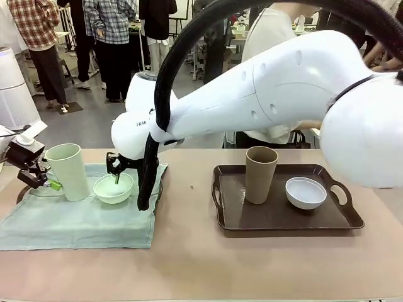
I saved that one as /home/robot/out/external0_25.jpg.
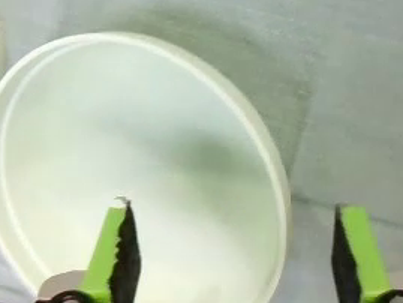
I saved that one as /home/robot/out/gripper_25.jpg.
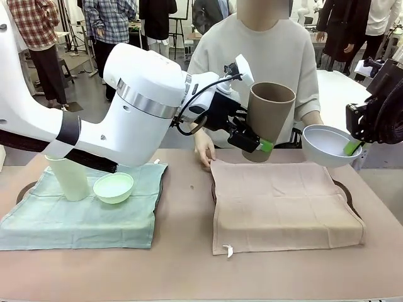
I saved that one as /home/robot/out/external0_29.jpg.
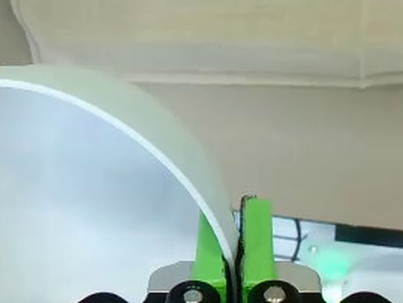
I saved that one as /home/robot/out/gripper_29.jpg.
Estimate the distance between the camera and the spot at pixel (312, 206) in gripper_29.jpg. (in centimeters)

Estimated at 45.6 centimetres.

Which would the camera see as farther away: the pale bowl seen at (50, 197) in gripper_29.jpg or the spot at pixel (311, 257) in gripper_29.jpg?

The spot at pixel (311, 257) in gripper_29.jpg lies farther out.

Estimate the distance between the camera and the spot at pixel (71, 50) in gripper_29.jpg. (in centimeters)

The camera is 47.3 centimetres from the spot at pixel (71, 50) in gripper_29.jpg.

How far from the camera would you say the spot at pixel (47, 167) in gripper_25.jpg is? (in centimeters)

About 20.4 centimetres.

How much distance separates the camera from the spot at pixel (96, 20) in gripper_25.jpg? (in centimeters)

Depth: 21.4 centimetres.

